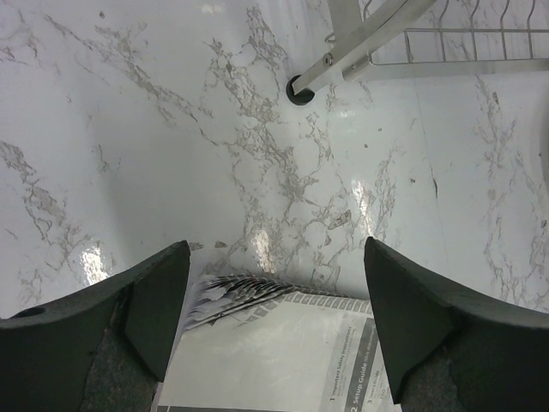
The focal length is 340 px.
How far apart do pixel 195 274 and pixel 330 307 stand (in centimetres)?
10.8

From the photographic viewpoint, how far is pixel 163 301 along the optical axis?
11.5 centimetres

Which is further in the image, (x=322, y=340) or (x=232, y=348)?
(x=322, y=340)

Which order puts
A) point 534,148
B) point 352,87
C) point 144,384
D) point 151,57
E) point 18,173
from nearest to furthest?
1. point 144,384
2. point 18,173
3. point 151,57
4. point 352,87
5. point 534,148

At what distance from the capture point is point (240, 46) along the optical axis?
0.261 metres

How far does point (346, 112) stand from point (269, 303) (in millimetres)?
176

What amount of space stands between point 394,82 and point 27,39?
0.287 metres

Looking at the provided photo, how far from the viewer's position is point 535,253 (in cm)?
39.1

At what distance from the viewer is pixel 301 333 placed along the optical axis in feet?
0.848

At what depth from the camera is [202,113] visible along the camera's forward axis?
249mm

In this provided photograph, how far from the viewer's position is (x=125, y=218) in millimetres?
229

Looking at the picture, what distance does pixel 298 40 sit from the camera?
0.279 m

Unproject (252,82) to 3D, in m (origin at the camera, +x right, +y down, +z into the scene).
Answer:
(-0.021, -0.098, 0.264)

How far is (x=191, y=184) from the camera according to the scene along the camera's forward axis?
24.5cm

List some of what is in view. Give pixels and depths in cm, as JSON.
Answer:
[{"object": "booklet", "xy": [283, 360], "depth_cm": 25.4}]

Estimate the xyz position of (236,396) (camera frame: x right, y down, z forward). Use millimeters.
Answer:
(-31, 136, 239)

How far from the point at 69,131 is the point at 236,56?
5.13 inches

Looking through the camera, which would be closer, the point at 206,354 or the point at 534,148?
the point at 206,354
